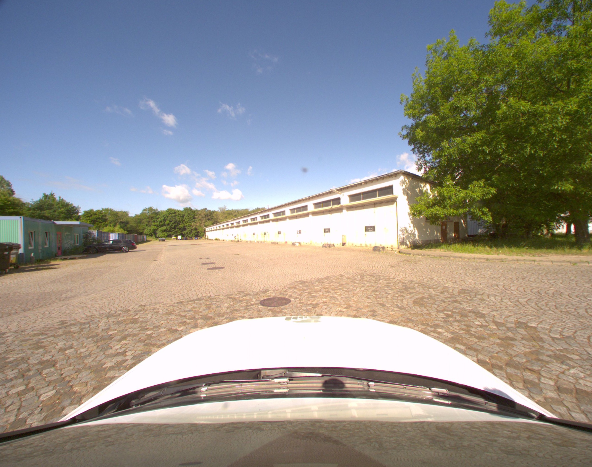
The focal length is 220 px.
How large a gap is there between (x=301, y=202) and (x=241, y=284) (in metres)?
22.1

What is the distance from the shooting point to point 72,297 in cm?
607

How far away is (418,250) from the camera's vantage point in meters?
14.2

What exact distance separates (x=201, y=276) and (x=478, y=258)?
12868 millimetres

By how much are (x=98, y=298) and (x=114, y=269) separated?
7.00 m

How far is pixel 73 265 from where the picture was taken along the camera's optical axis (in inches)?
519

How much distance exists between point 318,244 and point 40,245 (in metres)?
22.7

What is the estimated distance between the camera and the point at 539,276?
21.9 ft

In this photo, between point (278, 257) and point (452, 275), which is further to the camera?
point (278, 257)

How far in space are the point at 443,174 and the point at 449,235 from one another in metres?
8.25

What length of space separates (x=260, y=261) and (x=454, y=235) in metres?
17.4

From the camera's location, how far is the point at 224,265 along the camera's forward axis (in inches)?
453

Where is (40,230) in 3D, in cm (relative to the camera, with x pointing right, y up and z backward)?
(-1867, 10, -1593)

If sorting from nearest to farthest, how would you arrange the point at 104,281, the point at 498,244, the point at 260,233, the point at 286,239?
the point at 104,281
the point at 498,244
the point at 286,239
the point at 260,233

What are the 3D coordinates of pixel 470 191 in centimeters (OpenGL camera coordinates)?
(831, 196, -1081)

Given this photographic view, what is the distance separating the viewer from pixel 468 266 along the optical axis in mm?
8959

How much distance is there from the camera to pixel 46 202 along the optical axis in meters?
59.2

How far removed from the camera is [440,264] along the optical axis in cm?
965

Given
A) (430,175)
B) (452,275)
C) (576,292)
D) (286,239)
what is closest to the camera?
(576,292)

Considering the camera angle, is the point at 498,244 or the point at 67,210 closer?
the point at 498,244

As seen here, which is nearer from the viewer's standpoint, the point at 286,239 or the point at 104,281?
the point at 104,281

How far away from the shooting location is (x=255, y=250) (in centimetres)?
2081

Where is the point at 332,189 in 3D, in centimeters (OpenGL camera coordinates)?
(302, 391, -2052)
